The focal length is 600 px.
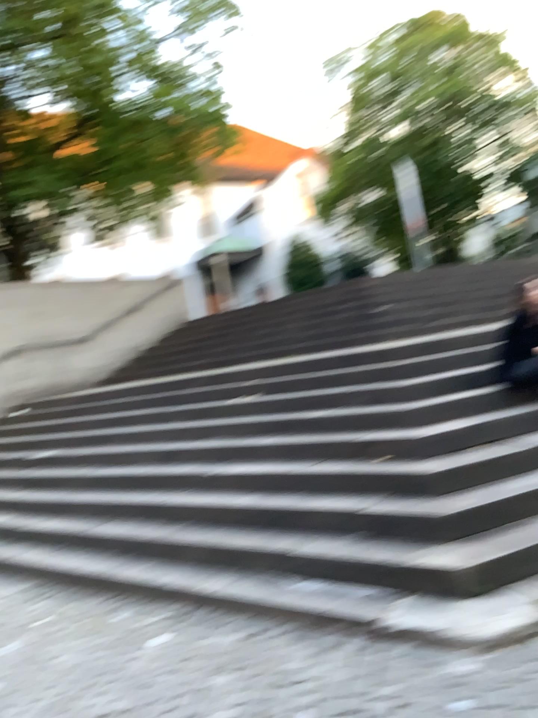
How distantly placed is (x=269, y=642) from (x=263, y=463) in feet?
5.83

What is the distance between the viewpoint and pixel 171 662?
9.61ft

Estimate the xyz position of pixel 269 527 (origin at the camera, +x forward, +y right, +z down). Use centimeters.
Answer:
(394, 1, 115)

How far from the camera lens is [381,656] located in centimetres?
262

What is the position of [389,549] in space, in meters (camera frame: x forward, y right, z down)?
(3.25, 0.66, 1.07)

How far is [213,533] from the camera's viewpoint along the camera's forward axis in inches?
165

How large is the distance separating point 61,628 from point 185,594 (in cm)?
75

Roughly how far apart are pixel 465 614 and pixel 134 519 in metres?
2.80

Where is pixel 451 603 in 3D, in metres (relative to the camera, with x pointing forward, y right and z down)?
(2.83, 0.86, 1.18)

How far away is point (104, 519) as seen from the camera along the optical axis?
4.87m

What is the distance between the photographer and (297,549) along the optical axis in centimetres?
362

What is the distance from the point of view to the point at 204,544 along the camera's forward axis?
4137 mm

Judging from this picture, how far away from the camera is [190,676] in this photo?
278 cm

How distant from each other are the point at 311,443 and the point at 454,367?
137 cm

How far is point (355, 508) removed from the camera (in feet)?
12.0

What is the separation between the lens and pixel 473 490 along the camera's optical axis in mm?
3451

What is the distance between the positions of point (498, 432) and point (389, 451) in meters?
0.74
